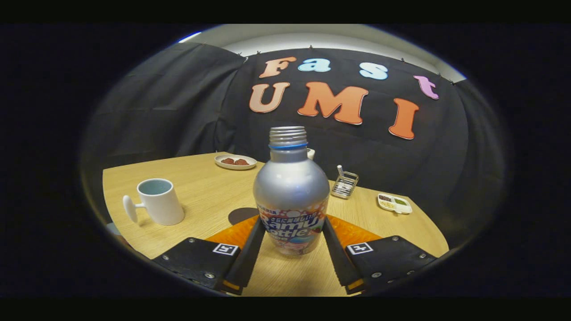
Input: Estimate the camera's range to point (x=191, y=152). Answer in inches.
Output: Close to 31.8 in.
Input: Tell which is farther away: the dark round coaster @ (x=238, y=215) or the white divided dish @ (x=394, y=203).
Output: Looks like the white divided dish.
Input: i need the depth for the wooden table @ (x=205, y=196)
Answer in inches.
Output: Depth: 13.0 in.
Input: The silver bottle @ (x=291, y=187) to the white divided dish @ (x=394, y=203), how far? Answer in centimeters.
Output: Estimated: 59.3 cm.
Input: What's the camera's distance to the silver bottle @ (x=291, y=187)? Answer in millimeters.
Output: Depth: 98 mm.
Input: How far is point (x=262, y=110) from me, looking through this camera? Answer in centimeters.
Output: That's 92.6 cm.
